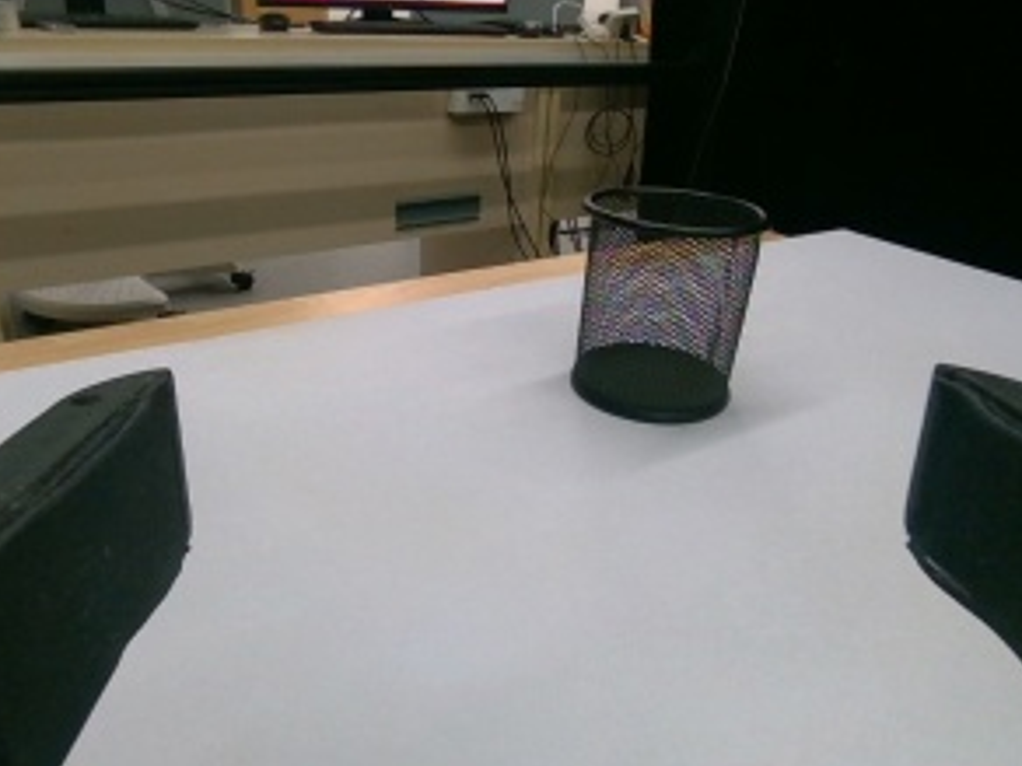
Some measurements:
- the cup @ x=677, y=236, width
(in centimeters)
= 7.6
